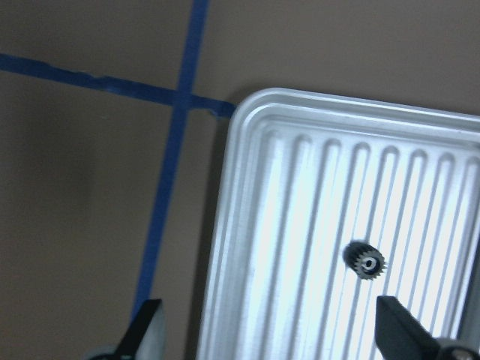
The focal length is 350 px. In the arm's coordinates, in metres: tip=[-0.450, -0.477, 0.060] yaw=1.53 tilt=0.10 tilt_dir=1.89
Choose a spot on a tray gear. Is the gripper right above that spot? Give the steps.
Tray gear: at (367, 262)
Where the gripper would land: (251, 266)
Gap right in the image ≈ 0.077 m
Gap up in the image ≈ -0.001 m
Image right, in the arm's axes = (cos(yaw), sin(yaw)) = (cos(1.53), sin(1.53)) = (0.041, 0.999)
Image up, in the arm's axes = (-sin(yaw), cos(yaw)) = (-0.999, 0.041)
Move = gap right × image right + gap up × image up = 0.077 × (0.041, 0.999) + (-0.001) × (-0.999, 0.041) = (0.004, 0.077) m
Goal = tip + move = (-0.450, -0.477) + (0.004, 0.077) = (-0.446, -0.400) m
Length of the move = √(0.004² + 0.077²) = 0.077 m
Lined up (within 0.02 m)? 0.077 ≥ 0.02, so no
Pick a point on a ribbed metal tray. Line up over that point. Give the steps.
Ribbed metal tray: at (285, 224)
Where the gripper would land: (251, 266)
Gap right in the image ≈ 0.022 m
Gap up in the image ≈ 0.027 m
Image right, in the arm's axes = (cos(yaw), sin(yaw)) = (cos(1.53), sin(1.53)) = (0.041, 0.999)
Image up, in the arm's axes = (-sin(yaw), cos(yaw)) = (-0.999, 0.041)
Move = gap right × image right + gap up × image up = 0.022 × (0.041, 0.999) + 0.027 × (-0.999, 0.041) = (-0.026, 0.023) m
Goal = tip + move = (-0.450, -0.477) + (-0.026, 0.023) = (-0.476, -0.454) m
Length of the move = √((-0.026)² + 0.023²) = 0.035 m
Already lined up (within 0.02 m)? 0.035 ≥ 0.02, so no
